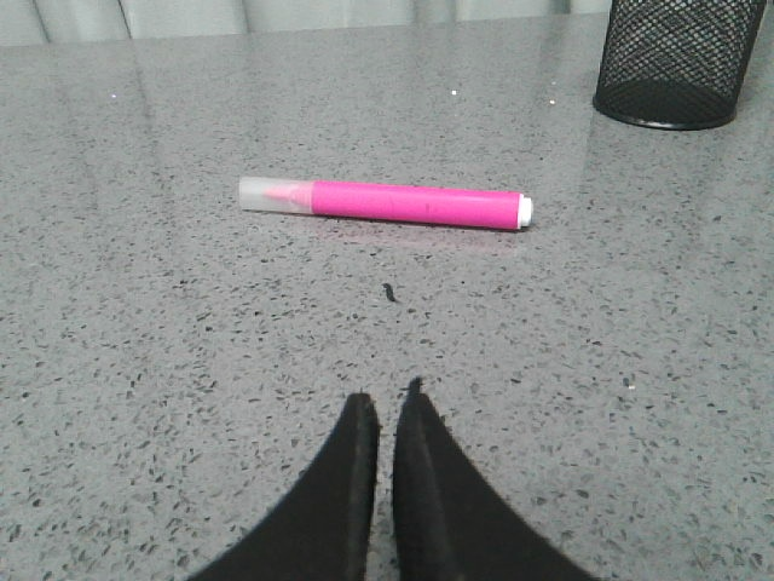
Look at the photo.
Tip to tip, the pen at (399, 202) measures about 5.3in.
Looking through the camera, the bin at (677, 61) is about 13.2in away.
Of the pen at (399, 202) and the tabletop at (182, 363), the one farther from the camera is the pen.
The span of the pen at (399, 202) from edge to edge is 0.6in.
